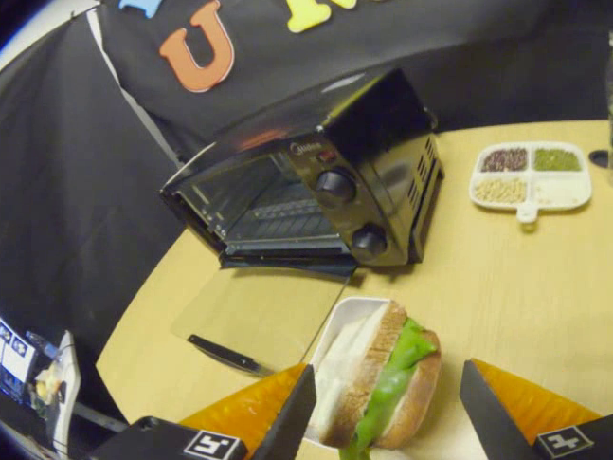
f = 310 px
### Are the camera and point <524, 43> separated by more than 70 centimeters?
no

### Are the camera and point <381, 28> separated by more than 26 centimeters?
yes

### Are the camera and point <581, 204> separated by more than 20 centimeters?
yes

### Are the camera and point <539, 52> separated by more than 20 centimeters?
yes

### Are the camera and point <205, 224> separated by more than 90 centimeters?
no

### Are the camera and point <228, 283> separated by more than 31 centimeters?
yes

